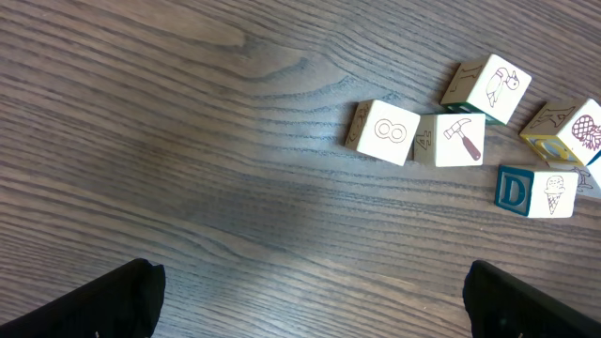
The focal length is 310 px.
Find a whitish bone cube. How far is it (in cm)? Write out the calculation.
Position in the image: (535, 189)
Edges: (534, 216), (538, 168)
Size in the image = sqrt((538 - 534)^2 + (216 - 168)^2) = 48 px
Physical size ≈ 3.1 cm
Depth = focal length * physical size / size in the image = 310 * 3.1 / 48 = 20.0 cm
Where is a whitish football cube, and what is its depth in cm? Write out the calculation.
Position in the image: (385, 123)
Edges: (353, 120), (412, 141)
Size in the image = sqrt((412 - 353)^2 + (141 - 120)^2) = 63 px
Physical size ≈ 3.6 cm
Depth = focal length * physical size / size in the image = 310 * 3.6 / 63 = 17.7 cm
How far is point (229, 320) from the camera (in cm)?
20.9
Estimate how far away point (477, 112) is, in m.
0.18
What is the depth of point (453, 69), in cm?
20.2
